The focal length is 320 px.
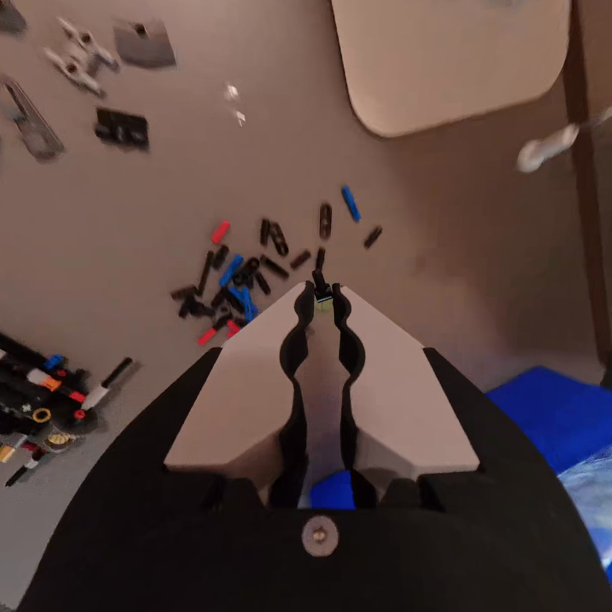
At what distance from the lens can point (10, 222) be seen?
0.624ft

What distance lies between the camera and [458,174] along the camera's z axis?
0.778 feet

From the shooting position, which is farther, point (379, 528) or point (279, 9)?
point (279, 9)

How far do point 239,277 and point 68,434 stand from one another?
142mm

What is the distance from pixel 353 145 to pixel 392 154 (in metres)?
0.03

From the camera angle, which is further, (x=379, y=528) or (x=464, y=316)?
(x=464, y=316)

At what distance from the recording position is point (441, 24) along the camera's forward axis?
204mm

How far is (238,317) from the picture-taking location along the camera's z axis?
0.760ft

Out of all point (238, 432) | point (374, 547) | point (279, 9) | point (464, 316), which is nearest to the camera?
point (374, 547)

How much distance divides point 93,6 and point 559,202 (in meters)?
0.34

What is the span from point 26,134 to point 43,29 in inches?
2.01

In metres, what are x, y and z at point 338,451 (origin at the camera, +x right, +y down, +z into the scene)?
(0.031, 0.137, 0.288)

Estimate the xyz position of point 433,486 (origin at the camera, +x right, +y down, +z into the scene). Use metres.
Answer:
(0.024, 0.035, 0.058)

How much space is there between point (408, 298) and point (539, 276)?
13.3 centimetres

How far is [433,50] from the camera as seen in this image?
0.21 metres

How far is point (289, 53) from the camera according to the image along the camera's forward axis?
19.5 cm

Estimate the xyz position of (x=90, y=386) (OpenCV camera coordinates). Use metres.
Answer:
(-0.146, 0.056, 0.224)

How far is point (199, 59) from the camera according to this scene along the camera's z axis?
7.37 inches

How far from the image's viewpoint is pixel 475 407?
7.3 cm

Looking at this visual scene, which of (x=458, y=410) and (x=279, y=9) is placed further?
(x=279, y=9)

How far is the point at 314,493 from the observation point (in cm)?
28.2

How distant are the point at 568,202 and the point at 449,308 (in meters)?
0.14

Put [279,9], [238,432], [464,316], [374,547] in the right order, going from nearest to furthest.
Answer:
[374,547]
[238,432]
[279,9]
[464,316]
